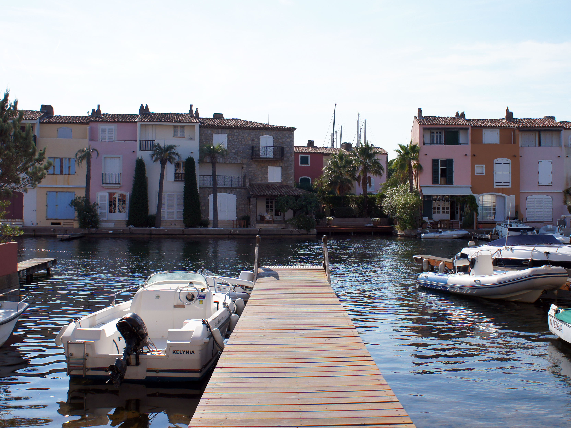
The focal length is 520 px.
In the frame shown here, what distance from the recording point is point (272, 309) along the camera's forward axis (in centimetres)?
1066

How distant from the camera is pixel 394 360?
9.57 m

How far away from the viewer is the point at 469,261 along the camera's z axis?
1769 centimetres

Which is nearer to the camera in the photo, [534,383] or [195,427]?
[195,427]

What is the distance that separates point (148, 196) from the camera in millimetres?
43831

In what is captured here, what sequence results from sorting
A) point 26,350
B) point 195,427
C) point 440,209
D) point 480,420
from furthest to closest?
point 440,209 > point 26,350 > point 480,420 > point 195,427

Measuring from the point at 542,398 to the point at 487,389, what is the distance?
2.62ft

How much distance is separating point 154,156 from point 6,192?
2745 cm

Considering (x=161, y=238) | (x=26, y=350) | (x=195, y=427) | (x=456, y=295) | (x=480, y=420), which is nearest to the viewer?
(x=195, y=427)

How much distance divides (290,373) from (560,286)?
35.8 ft

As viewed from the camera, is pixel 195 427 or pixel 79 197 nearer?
pixel 195 427

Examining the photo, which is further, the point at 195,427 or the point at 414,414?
the point at 414,414

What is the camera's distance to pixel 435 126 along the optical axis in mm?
44719

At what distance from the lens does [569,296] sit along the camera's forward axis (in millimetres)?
14480

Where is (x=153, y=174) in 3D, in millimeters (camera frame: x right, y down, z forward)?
(-11293, -3416, 44855)

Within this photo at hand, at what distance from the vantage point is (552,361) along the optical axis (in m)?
9.34

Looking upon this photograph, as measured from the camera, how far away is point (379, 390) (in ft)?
19.7

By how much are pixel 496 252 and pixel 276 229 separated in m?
24.0

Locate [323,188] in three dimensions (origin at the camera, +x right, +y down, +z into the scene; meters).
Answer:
(3.55, -2.37, 47.98)

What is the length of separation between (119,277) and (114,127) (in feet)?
93.1

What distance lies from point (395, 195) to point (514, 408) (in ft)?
116

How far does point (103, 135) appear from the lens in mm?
44864

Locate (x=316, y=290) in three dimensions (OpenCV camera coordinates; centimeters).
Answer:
(77, 191, 1292)
